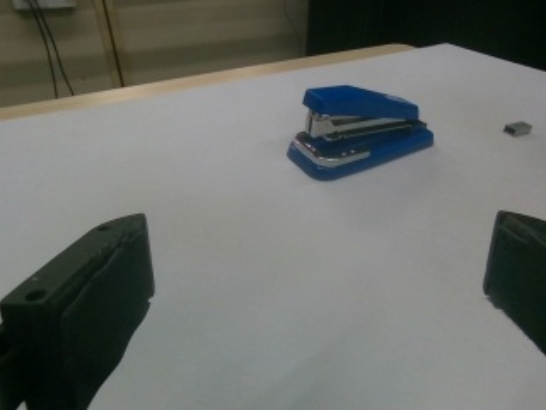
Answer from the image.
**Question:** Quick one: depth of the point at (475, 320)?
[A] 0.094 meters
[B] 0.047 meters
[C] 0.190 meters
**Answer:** [C] 0.190 meters

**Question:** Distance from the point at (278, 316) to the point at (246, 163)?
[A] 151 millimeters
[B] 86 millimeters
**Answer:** [A] 151 millimeters

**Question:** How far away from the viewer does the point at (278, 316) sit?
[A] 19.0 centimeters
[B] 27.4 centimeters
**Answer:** [A] 19.0 centimeters

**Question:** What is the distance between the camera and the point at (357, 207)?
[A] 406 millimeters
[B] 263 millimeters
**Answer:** [B] 263 millimeters

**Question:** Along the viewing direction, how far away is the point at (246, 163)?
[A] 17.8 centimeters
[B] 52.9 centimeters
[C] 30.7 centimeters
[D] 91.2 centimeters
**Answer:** [C] 30.7 centimeters

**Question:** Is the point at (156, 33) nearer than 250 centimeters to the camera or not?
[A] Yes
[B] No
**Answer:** [A] Yes

